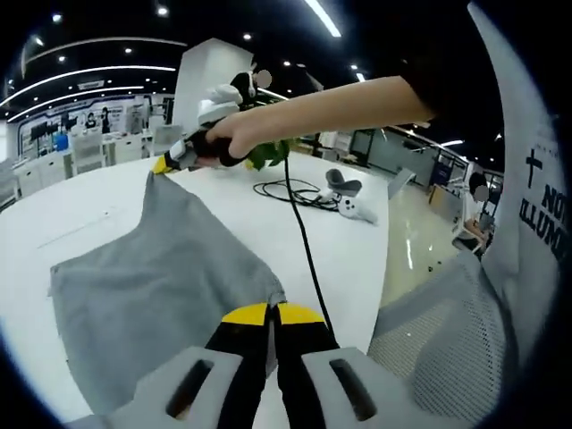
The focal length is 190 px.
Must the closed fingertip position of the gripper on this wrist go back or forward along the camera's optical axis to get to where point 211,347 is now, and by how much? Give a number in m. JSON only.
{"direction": "back", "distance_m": 0.063}

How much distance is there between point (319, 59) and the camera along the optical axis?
9.914 feet

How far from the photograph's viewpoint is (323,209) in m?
0.589

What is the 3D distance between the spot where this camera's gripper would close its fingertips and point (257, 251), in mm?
229

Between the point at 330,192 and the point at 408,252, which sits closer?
the point at 330,192

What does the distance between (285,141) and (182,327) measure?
2.021 feet

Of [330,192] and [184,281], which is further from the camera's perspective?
[330,192]

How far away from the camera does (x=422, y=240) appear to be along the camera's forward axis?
92.51 inches

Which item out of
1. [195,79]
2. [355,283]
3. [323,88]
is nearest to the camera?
[355,283]

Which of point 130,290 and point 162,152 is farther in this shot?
point 162,152

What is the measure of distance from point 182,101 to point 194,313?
3.968 m

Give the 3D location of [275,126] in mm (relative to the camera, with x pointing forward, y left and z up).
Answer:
(221, 5, 115)

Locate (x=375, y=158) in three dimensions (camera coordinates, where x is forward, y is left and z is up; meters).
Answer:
(5.473, -3.160, 1.937)

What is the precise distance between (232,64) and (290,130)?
375.2cm

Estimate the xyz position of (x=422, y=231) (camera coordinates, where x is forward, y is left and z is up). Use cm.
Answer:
(266.3, -252.6, -24.2)

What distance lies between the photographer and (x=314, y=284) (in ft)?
0.967

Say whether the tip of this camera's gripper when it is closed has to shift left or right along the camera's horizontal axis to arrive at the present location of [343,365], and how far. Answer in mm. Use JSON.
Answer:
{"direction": "right", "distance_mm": 26}

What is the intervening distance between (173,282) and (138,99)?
6.850 m

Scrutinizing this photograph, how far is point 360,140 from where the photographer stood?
218.89 inches

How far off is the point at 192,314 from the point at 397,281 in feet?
6.293

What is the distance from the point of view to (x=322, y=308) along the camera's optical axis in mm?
251

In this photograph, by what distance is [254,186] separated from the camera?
659mm

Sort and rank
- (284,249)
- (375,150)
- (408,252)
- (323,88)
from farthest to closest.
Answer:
1. (375,150)
2. (408,252)
3. (323,88)
4. (284,249)

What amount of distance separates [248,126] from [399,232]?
2952mm

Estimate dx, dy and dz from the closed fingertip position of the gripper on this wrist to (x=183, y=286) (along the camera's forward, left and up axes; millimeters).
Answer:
(100, 130, -44)

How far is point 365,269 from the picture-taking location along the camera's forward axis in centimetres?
35.1

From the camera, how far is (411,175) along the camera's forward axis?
36.13 inches
